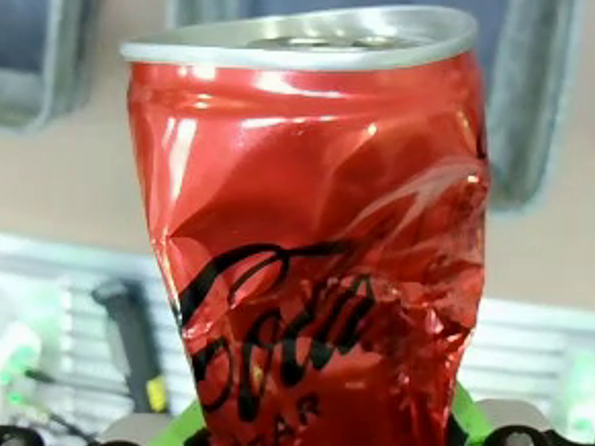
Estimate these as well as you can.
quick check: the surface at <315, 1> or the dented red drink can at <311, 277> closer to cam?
Closer: the dented red drink can at <311, 277>

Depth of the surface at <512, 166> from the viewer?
Close to 57.3 cm.

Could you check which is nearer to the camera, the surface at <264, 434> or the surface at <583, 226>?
Looks like the surface at <264, 434>.

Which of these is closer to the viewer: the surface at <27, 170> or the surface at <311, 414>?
I'd say the surface at <311, 414>.

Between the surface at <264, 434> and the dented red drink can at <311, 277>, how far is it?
2.8 cm or so.

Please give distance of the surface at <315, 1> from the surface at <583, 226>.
That's roughly 29.6 cm.

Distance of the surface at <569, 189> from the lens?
Roughly 60.5 cm from the viewpoint.

